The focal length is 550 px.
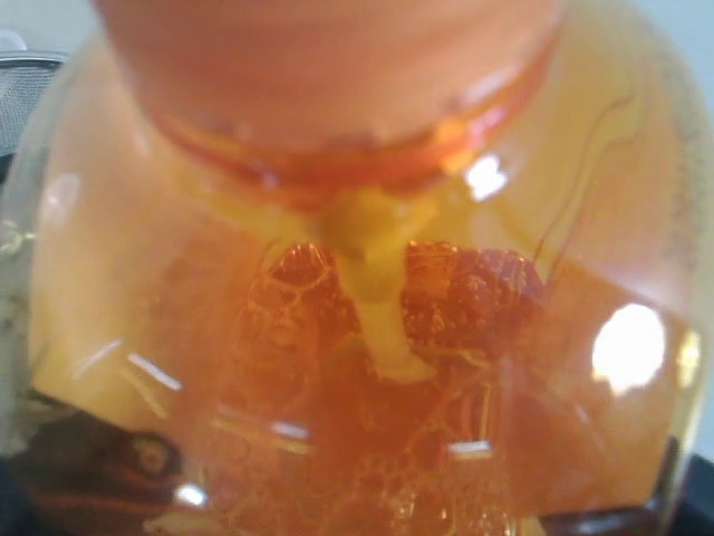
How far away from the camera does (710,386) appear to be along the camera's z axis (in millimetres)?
223

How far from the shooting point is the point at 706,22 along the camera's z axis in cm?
32.2

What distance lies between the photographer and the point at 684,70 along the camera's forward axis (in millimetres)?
305

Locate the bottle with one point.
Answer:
(368,279)

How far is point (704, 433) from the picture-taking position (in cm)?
21.5

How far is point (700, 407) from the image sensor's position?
0.221 m
